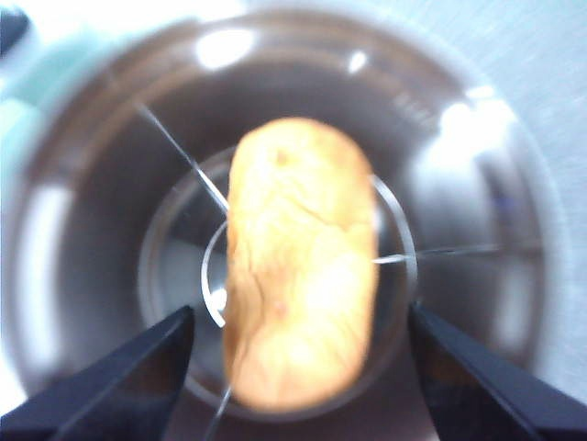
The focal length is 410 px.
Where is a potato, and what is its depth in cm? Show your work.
Pixel: (303, 280)
Edges: (297, 409), (307, 120)
Size in the image = √((307 − 297)² + (409 − 120)²) = 289 px
Real size ≈ 8.8 cm
Depth = focal length × real size ÷ size in the image = 410 × 8.8 ÷ 289 = 12.5 cm
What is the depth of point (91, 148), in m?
0.13
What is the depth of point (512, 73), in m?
0.28
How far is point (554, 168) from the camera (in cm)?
27.7
